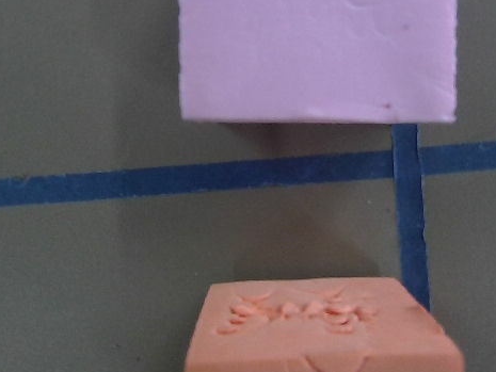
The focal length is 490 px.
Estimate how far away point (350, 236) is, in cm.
17.2
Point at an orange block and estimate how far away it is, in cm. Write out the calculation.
Pixel: (315, 341)
Endpoints: (191, 341), (451, 341)
Span in pixels = 451 − 191 = 260 px
Actual span ≈ 6.0 cm
Distance from the camera = focal length × actual span ÷ span in pixels = 490 × 6.0 ÷ 260 = 11.3 cm
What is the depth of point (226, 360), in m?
0.11
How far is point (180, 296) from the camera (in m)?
0.17
